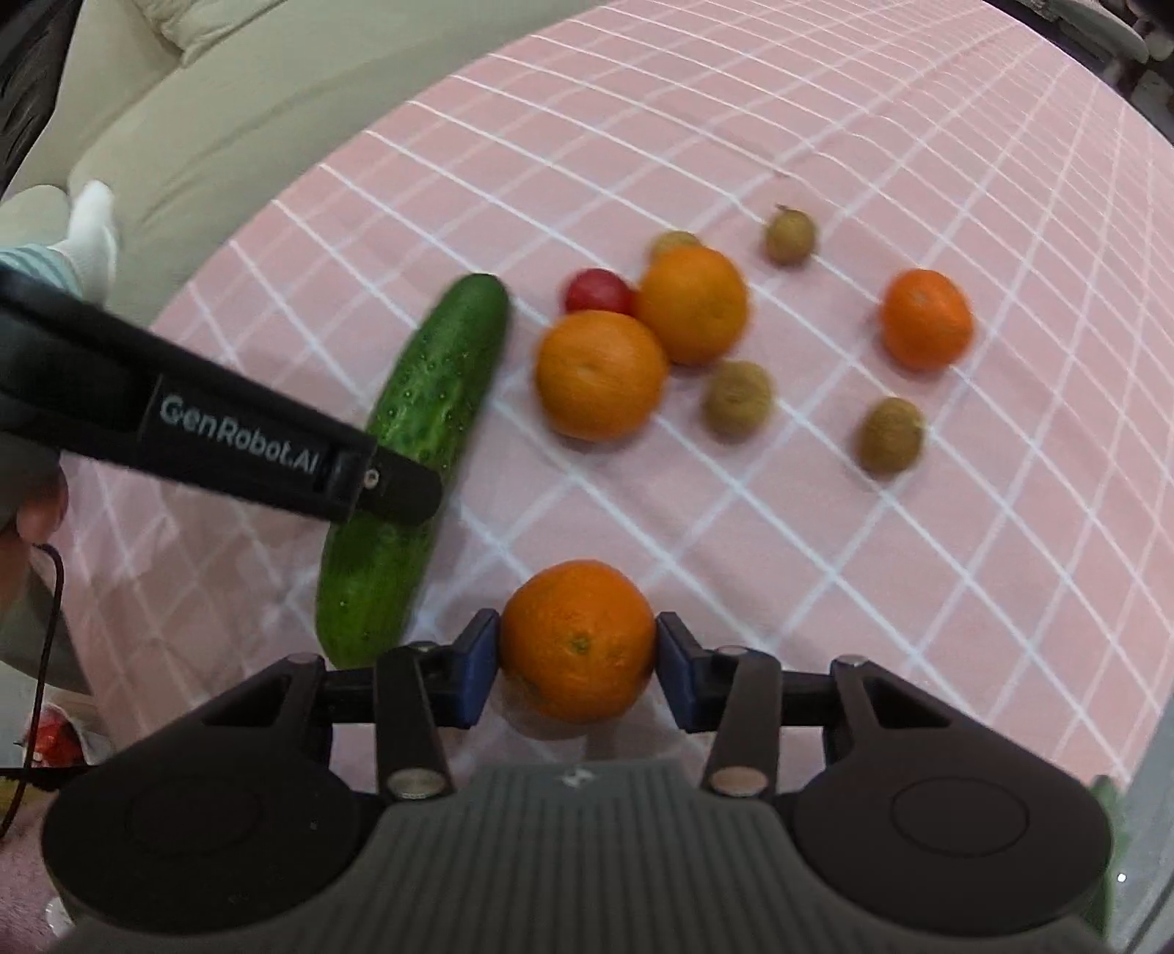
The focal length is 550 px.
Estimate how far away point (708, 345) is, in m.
0.19
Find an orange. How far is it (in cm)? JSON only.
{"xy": [577, 643], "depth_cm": 12.1}
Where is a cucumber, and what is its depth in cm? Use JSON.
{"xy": [425, 409], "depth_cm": 17.8}
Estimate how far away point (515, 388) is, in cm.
21.6
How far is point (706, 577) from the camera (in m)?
0.19
